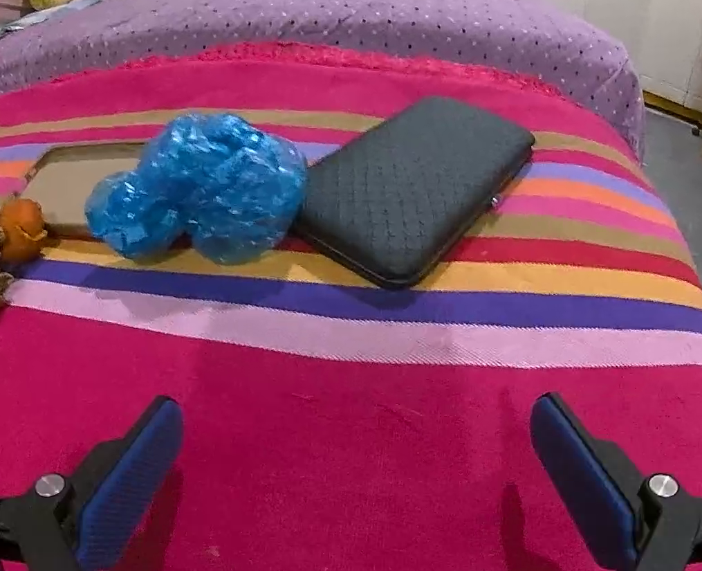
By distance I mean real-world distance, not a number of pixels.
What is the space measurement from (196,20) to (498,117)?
833mm

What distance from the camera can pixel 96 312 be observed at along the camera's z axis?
157 mm

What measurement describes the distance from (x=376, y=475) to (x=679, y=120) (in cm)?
275.5

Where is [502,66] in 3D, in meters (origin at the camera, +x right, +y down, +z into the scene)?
(0.308, -0.442, 0.747)

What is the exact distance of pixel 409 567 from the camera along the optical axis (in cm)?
9.9

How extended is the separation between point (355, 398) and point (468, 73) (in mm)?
296

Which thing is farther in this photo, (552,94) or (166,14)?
(166,14)

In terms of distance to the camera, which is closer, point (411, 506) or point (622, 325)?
point (411, 506)

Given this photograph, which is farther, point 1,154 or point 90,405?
point 1,154

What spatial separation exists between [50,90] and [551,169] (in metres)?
0.436

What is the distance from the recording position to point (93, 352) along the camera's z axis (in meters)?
0.144

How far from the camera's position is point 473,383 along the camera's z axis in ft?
0.462

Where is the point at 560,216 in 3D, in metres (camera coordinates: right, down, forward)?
(0.110, -0.036, 0.202)

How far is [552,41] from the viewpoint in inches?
27.61

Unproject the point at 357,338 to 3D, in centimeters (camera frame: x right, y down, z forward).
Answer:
(0.2, 1.9, 15.3)

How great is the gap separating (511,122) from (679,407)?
0.189 metres

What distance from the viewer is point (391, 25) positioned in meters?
0.729

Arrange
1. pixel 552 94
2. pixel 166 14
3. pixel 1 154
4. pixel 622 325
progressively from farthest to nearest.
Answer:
pixel 166 14 > pixel 552 94 > pixel 1 154 > pixel 622 325

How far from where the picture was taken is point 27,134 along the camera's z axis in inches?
10.34

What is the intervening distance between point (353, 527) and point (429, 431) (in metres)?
0.039

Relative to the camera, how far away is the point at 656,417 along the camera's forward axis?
126 millimetres

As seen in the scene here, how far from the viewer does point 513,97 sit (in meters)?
0.284

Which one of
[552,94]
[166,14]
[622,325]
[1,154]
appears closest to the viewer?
[622,325]
